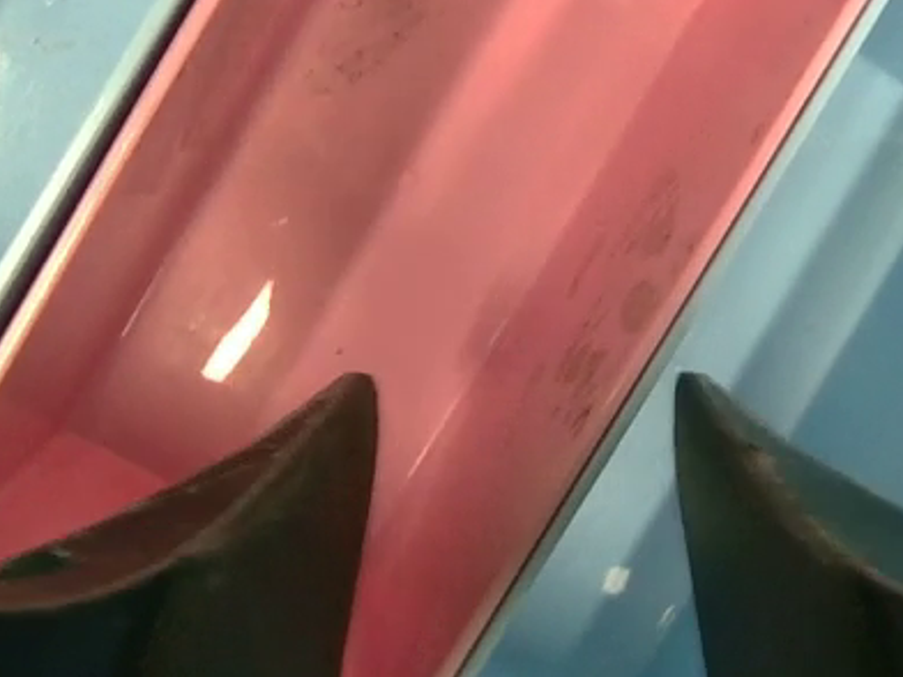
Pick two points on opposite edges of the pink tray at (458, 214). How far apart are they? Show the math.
Real size ≈ 7.1 cm
Edge pixels: (173, 43), (659, 335)
Size in pixels = √((659 − 173)² + (335 − 43)²) = 567 px
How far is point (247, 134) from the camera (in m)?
0.17
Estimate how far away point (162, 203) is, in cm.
15.1
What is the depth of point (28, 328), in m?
0.11
